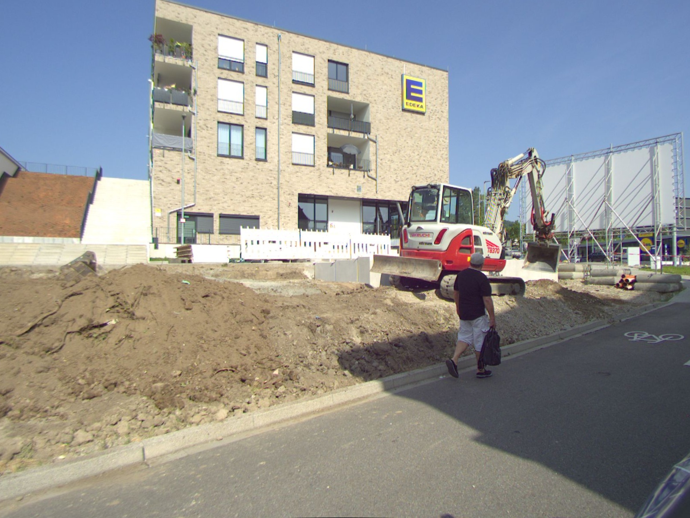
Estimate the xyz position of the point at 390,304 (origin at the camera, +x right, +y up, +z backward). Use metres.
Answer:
(0.86, -0.83, -8.11)

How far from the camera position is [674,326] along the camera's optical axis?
368 inches

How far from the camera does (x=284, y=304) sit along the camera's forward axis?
693cm

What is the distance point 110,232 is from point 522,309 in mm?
26868

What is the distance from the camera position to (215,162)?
99.5 feet

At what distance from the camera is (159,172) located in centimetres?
2872

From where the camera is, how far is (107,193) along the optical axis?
110ft

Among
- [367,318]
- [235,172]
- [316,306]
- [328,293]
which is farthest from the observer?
[235,172]

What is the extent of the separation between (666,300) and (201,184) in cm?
2679

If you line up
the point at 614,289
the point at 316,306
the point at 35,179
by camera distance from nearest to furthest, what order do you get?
the point at 316,306 → the point at 614,289 → the point at 35,179

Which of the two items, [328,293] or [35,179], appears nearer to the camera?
[328,293]

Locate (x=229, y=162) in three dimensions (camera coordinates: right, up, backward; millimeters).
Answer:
(-8346, 6714, -30789)

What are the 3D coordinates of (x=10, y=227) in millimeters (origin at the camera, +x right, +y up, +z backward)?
(-20473, 1842, -26122)

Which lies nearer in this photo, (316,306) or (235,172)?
(316,306)

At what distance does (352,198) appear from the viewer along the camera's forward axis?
37346mm

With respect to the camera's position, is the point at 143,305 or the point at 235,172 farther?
the point at 235,172

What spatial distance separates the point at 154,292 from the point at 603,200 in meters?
18.5

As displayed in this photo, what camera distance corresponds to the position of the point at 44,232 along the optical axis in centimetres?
2653

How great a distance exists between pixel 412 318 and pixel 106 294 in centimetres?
462

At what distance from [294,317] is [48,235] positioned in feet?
86.6

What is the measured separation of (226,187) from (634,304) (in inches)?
992

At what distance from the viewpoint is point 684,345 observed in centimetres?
750

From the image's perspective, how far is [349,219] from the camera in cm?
3719
